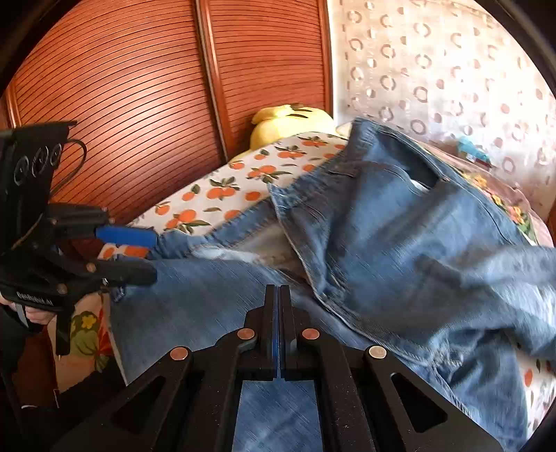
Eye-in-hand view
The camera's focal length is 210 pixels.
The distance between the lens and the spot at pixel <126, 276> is 124 mm.
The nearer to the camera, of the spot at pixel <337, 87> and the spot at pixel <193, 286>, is the spot at pixel <193, 286>.
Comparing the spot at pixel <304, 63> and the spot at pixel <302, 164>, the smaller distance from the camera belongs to the spot at pixel <302, 164>.
